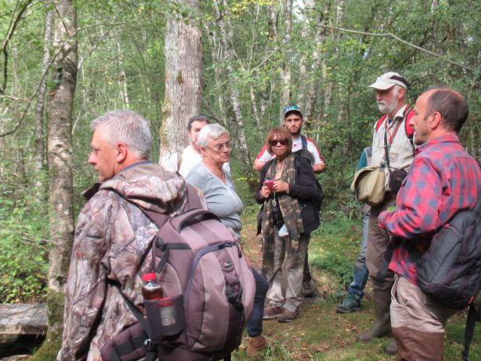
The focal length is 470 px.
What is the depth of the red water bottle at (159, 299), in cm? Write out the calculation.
Endpoints: (152, 272), (164, 326)
Actual span ≈ 21.2 cm
Span in pixels = sqrt((164 - 152)^2 + (326 - 272)^2) = 55 px
Depth = focal length * actual span / span in pixels = 470 * 21.2 / 55 = 181.2 cm
